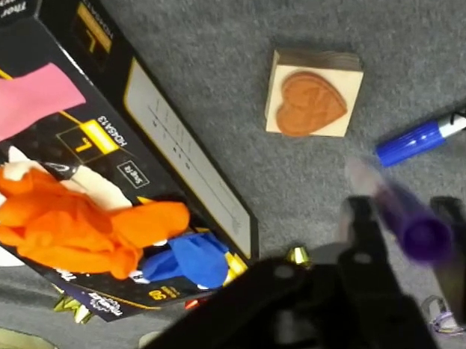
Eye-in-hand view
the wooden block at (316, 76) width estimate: 5.5 cm.
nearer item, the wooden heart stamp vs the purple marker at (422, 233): The purple marker.
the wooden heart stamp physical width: 4.1 cm.
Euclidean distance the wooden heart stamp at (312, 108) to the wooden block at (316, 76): 2.2 cm.
